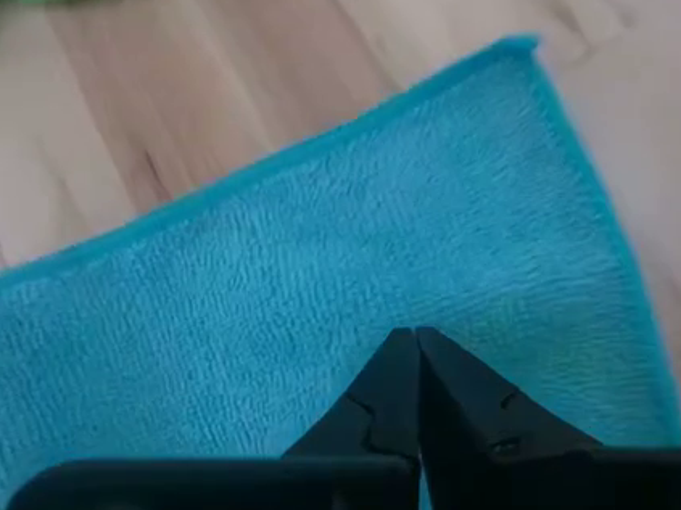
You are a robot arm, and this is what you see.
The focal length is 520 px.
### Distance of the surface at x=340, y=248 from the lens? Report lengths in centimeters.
12.7 centimeters

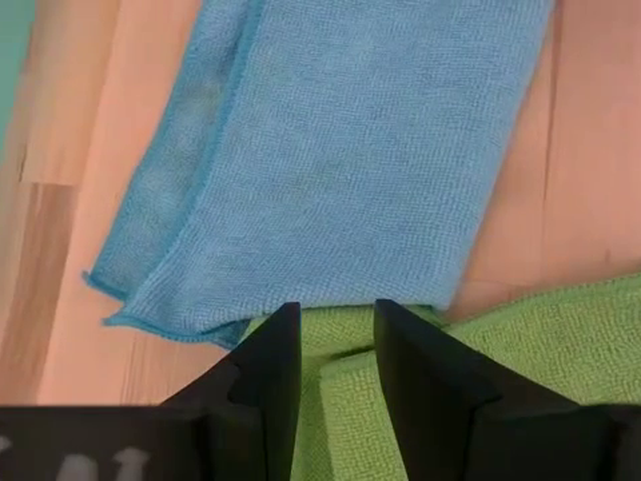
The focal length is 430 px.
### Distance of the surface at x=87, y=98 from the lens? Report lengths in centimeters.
22.7 centimeters

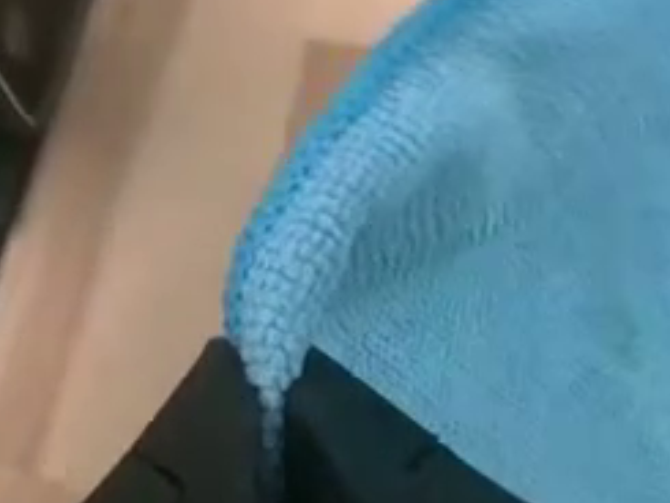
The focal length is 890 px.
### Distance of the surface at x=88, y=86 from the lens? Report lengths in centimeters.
20.4 centimeters

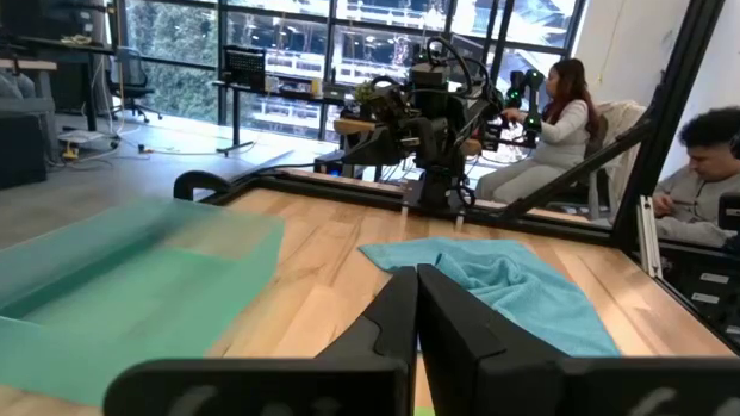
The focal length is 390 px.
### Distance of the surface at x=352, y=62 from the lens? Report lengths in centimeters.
417.0 centimeters

